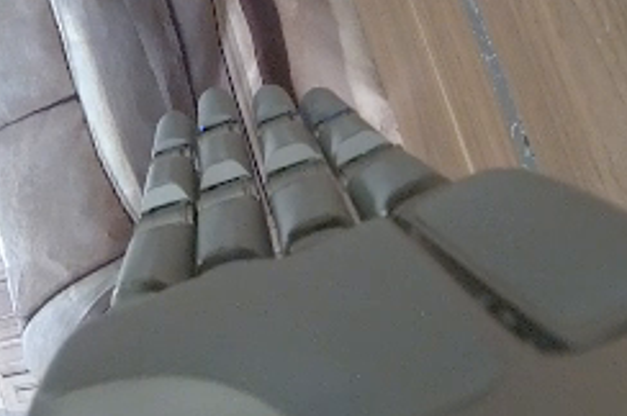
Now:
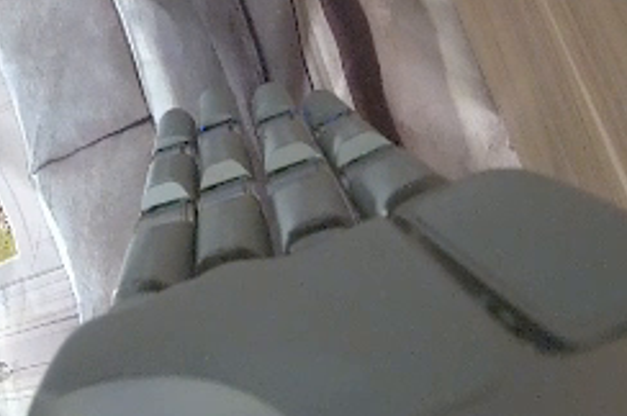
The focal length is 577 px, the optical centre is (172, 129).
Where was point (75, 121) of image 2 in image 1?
[5, 97]
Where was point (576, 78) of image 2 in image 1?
[435, 71]
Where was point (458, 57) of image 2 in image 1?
[356, 48]
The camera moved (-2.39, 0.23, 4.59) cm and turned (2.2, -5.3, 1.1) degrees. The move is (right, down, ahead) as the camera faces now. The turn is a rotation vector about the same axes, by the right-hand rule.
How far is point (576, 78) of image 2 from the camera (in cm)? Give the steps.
In image 1: (435, 71)
Lens distortion: small
Without the rotation = (435, 71) rotated by (-2.2, 5.3, -1.1) degrees = (500, 85)
Disparity in x = 500 - 576 = -76 px
Pixels from centre = 500 - 172 = 328 px
Depth = (focal length · move right - pixels from centre · move ahead) / disparity = (577 · (-2.39) - 328 · 4.59) / (-76) = (-1379.03 - 1505.52) / (-76) = -2884.55 / (-76) = 38.0 cm
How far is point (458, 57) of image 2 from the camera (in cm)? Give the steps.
In image 1: (356, 48)
Lens distortion: small, but non-square pixels can throw off triangulation
Depth by eye ≈ 55.7 cm
